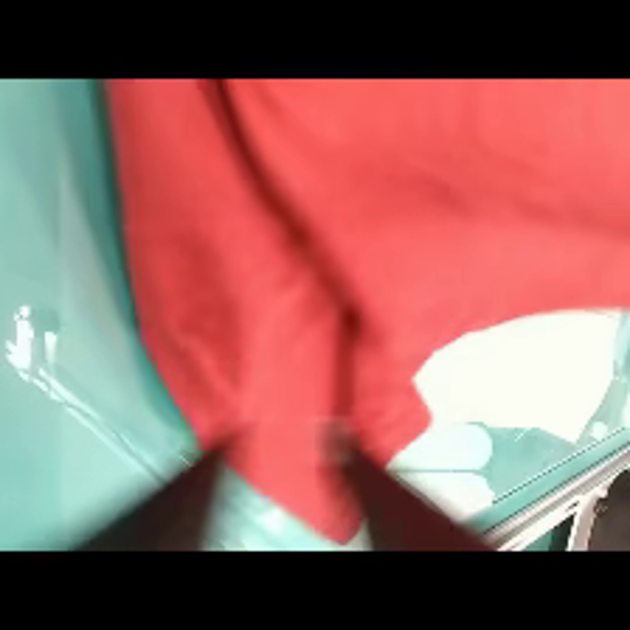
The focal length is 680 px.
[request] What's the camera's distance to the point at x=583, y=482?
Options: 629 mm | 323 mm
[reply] 629 mm
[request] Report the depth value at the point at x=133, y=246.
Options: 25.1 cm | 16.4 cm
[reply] 25.1 cm
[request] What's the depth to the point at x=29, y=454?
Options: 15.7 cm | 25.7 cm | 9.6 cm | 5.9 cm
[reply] 25.7 cm
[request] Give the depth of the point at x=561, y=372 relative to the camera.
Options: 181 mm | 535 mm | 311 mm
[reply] 535 mm
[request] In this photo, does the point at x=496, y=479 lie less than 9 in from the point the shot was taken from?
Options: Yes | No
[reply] No
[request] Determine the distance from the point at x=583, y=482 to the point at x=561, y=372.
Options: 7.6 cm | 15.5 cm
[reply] 15.5 cm
